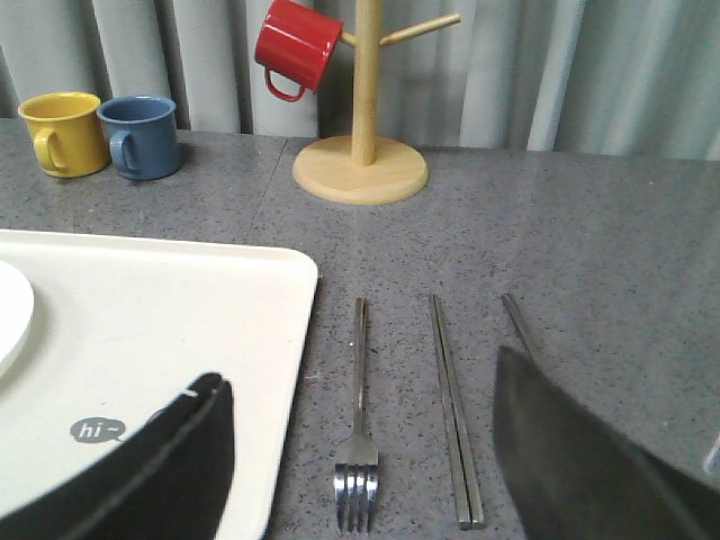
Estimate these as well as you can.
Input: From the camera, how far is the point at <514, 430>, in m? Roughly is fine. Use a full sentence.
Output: The camera is separated from the point at <514, 430> by 0.10 m.
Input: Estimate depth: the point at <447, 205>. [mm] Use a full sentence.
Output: The z-distance from the camera to the point at <447, 205> is 562 mm.
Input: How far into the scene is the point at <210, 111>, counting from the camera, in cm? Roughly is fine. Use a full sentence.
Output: The camera sees the point at <210, 111> at a depth of 68 cm.
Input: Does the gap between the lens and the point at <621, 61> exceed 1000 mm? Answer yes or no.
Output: no
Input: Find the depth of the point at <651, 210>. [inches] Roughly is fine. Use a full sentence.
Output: From the viewpoint of this photo, the point at <651, 210> is 22 in away.
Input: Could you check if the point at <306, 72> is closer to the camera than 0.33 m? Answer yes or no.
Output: no
